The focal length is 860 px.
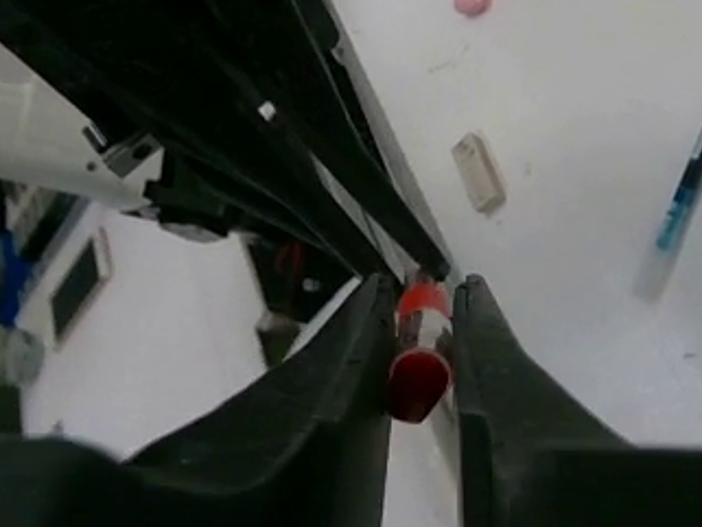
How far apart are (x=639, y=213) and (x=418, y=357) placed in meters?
0.376

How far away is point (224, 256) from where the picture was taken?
815 millimetres

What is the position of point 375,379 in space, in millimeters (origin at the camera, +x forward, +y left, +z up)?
(111, -3, -14)

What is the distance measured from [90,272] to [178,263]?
200 mm

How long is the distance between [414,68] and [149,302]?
16.31 inches

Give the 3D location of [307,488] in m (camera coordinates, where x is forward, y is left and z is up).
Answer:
(0.068, 0.003, -0.017)

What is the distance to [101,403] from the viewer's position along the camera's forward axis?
964mm

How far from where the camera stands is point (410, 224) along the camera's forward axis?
0.215m

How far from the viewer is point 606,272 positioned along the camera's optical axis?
0.480 metres

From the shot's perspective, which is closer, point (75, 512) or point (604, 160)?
point (75, 512)

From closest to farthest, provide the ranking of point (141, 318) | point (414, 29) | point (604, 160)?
point (604, 160) < point (414, 29) < point (141, 318)

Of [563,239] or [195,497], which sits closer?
[195,497]

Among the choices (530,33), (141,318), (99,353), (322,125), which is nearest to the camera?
(322,125)

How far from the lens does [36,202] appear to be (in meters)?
1.256

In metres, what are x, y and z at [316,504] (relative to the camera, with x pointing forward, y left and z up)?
(0.069, 0.002, -0.019)

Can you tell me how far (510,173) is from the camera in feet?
1.805

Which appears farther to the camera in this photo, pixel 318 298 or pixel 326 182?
pixel 318 298

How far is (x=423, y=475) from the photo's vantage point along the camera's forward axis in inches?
22.15

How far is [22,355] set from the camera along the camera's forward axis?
1.097 meters

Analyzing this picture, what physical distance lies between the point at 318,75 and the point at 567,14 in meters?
0.379

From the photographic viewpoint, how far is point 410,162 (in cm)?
63.1

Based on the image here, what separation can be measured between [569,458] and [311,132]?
0.176 meters

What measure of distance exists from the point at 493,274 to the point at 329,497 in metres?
0.482
